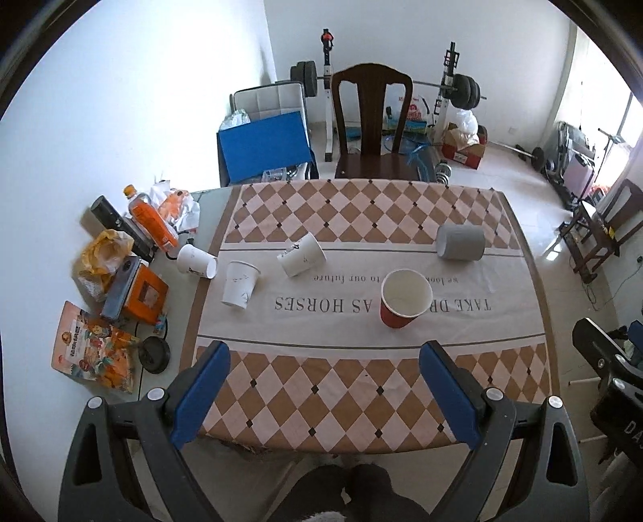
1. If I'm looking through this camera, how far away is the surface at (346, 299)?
51.8 cm
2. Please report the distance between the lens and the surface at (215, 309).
52.7 cm
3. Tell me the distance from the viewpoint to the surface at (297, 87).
104.4 cm
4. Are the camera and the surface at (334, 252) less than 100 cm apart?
Yes
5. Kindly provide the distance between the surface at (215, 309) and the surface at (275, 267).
17.2 cm
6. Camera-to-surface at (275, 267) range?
57.2 cm
